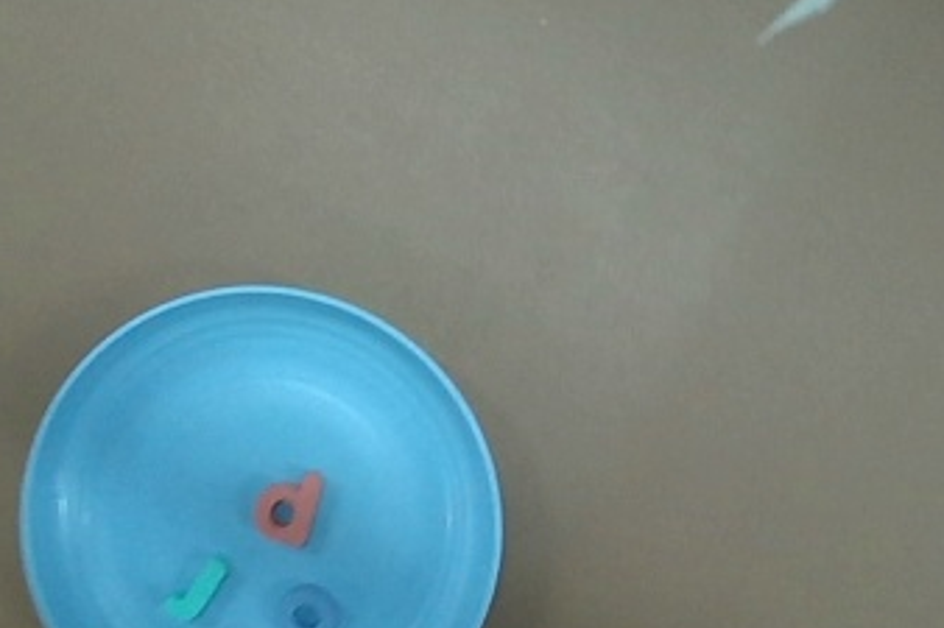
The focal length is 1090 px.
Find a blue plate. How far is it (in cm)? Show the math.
Position in the image: (230, 392)
Edge pixels: (20, 524), (501, 524)
Size in pixels = 501 - 20 = 481 px
Actual size ~ 19.7 cm
Distance = focal length * actual size / size in pixels = 1090 * 19.7 / 481 = 44.6 cm
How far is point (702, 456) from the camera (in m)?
0.453
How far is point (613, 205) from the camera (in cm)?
45.0
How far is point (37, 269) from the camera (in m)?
0.469
